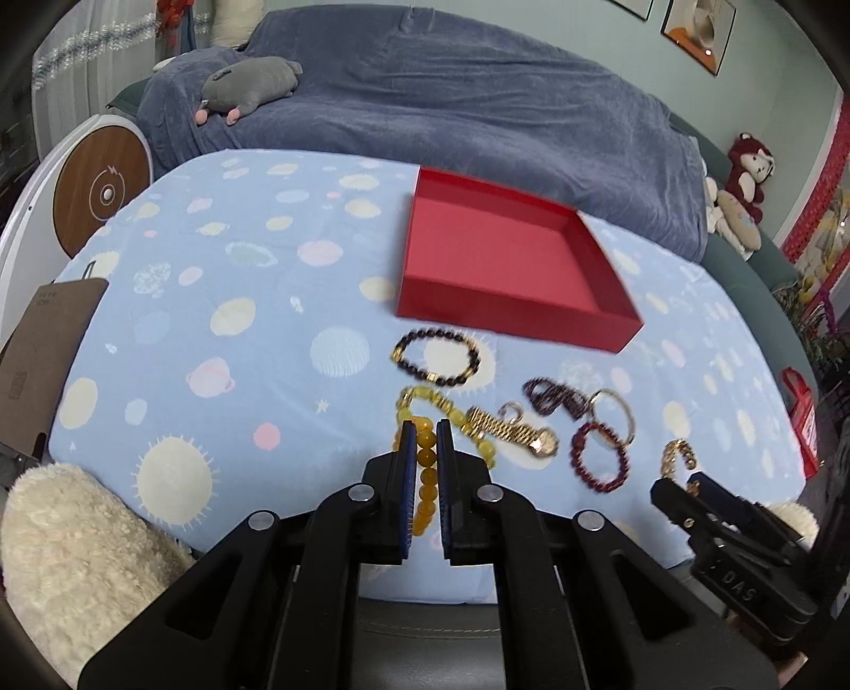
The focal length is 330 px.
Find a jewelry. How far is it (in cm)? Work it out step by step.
Pixel: (423, 374)
Opposite edges: (397, 343), (478, 368)
Size in the image = sqrt((478 - 397)^2 + (368 - 343)^2) = 85 px
Physical size: about 6.7 cm
Distance from the camera = focal length * physical size / size in the image = 330 * 6.7 / 85 = 26.0 cm
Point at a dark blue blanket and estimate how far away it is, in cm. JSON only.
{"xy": [438, 89], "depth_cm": 97.2}
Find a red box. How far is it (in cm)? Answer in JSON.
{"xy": [494, 257], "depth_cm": 36.8}
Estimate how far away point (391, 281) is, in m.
0.307
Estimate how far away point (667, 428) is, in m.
0.260
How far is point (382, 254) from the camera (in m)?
0.331
